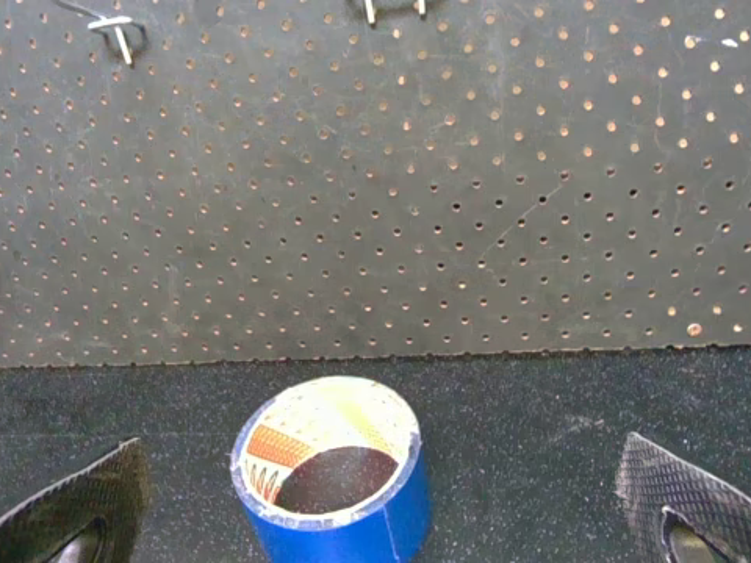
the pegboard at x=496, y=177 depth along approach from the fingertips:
22 cm
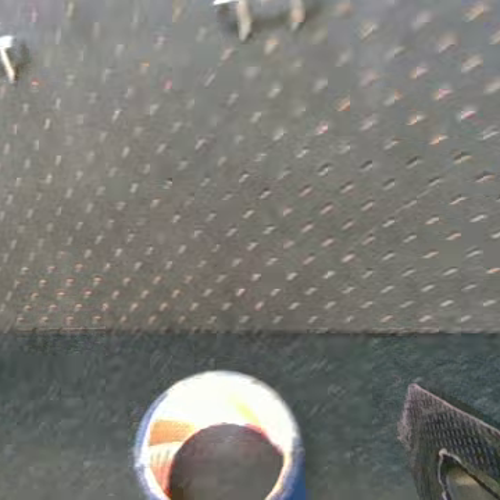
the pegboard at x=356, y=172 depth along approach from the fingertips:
19 cm
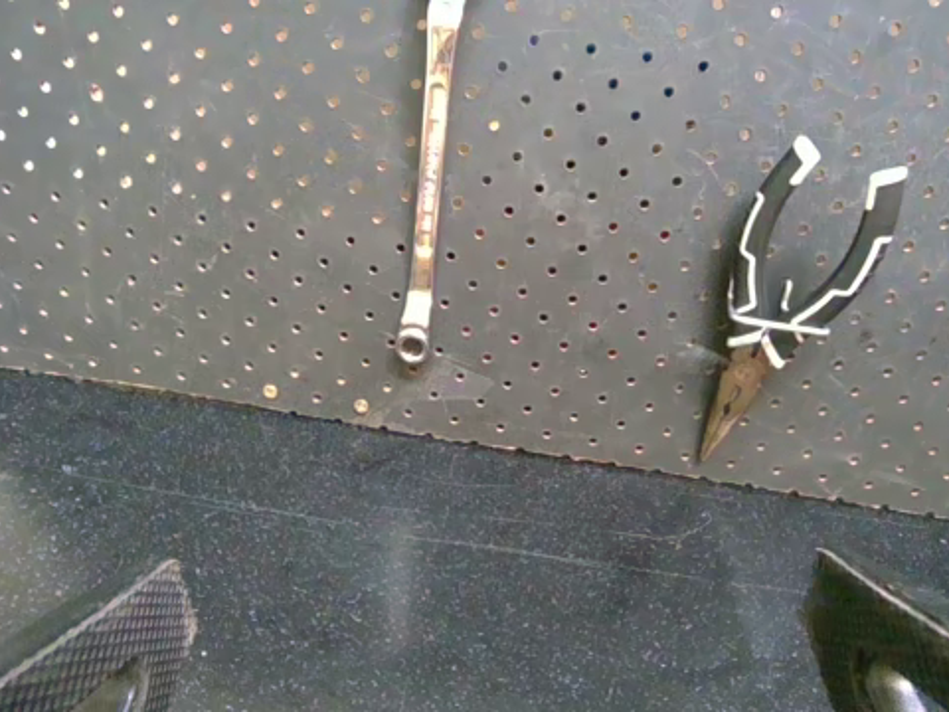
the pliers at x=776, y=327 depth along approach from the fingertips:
21 cm
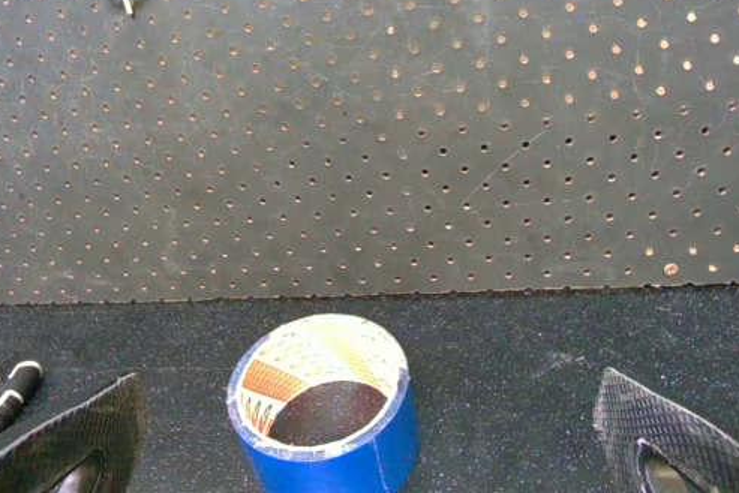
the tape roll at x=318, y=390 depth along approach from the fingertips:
14 cm
